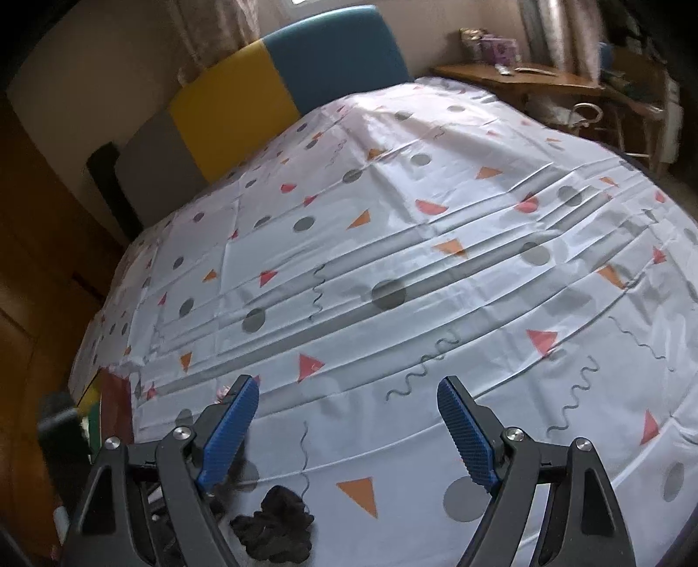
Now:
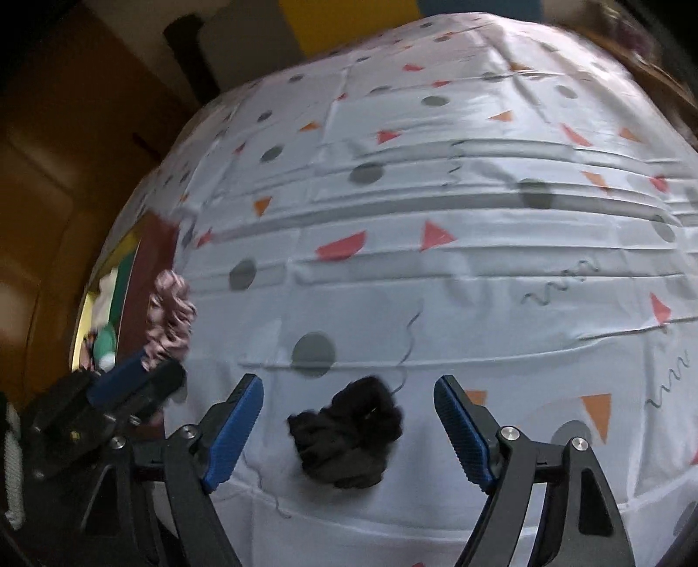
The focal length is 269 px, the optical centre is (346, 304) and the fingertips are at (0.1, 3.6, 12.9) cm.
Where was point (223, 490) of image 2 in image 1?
out of view
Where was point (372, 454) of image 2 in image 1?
[291, 538]
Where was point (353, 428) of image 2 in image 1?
[278, 522]
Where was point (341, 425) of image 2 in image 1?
[268, 521]
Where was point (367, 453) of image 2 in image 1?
[288, 538]
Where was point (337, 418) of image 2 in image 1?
[265, 516]
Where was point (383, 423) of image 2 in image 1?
[295, 516]
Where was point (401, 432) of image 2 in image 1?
[309, 520]
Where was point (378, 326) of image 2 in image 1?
[281, 447]
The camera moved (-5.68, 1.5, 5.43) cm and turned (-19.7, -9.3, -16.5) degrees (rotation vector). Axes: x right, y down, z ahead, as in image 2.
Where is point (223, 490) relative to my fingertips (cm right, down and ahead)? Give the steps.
Same point in image 1: out of view, so can't triangulate
Estimated depth ~ 14.5 cm
Right of the camera ~ -8.9 cm
Down from the camera ~ 13.4 cm
From the fingertips = (right, down, depth) - fingertips = (-8.9, 13.4, 14.5) - (0.1, 3.6, 12.9) = (-9.0, 9.8, 1.6) cm
Would the fingertips close on that exact spot? no
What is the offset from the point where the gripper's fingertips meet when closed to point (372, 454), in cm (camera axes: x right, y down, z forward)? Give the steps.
Same point in image 1: (291, 538)
Lens distortion: too large to triangulate
Estimated depth ~ 11.3 cm
Right of the camera ~ 1.2 cm
Down from the camera ~ 7.1 cm
From the fingertips = (right, down, depth) - fingertips = (1.2, 7.1, 11.3) - (0.1, 3.6, 12.9) = (1.1, 3.5, -1.6) cm
Would the fingertips close on that exact spot? no
